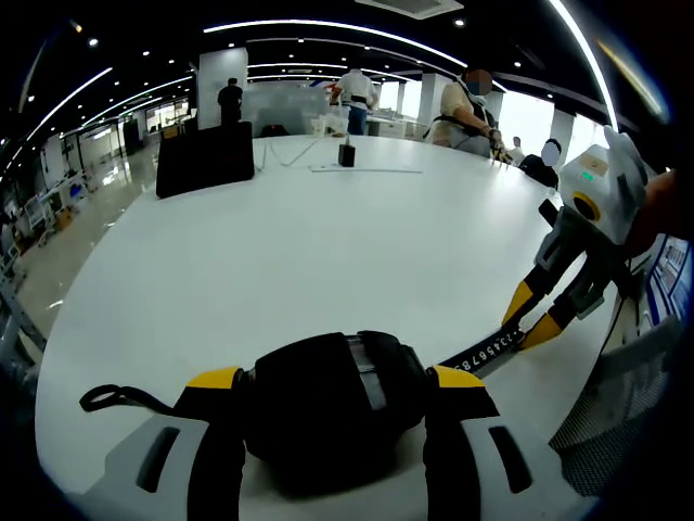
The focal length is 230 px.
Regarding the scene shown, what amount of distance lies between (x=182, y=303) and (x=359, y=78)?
298.9cm

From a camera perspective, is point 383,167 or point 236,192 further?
point 383,167

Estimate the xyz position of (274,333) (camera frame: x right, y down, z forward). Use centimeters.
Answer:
(-5.5, 5.7, 17.6)

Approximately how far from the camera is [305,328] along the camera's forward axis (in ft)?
0.600

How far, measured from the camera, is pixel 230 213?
325mm

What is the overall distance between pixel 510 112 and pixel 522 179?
5.203 m

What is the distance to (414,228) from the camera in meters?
0.326

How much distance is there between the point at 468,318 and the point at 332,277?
14.7 centimetres

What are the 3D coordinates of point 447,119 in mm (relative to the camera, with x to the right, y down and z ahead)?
(735, -1005, 1255)

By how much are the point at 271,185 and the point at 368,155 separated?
15.37 inches

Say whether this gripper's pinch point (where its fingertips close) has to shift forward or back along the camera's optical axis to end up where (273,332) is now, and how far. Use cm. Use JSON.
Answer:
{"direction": "forward", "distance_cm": 6.1}

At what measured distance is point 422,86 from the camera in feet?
15.401

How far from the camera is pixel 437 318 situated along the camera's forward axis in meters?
0.200

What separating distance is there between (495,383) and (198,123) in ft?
16.828

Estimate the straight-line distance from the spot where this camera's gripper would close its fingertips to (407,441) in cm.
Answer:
7.2

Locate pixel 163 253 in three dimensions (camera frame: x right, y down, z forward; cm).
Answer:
(-23.8, -1.4, 23.8)

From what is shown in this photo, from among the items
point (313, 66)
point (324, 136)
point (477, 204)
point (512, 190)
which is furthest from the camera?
point (313, 66)

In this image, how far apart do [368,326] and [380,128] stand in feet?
12.339

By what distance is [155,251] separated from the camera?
241 mm

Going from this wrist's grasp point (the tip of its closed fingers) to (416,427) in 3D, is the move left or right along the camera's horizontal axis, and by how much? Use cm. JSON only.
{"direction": "right", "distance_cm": 4.8}

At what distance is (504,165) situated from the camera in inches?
48.49

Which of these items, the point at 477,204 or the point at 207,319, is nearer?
the point at 207,319

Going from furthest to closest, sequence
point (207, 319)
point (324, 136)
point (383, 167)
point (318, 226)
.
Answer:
point (324, 136) → point (383, 167) → point (318, 226) → point (207, 319)

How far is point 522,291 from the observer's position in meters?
0.169

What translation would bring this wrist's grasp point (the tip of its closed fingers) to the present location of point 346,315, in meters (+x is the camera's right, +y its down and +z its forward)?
(0.000, -0.014, 0.082)

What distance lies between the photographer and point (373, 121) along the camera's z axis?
3.041m

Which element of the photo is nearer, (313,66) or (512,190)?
(512,190)
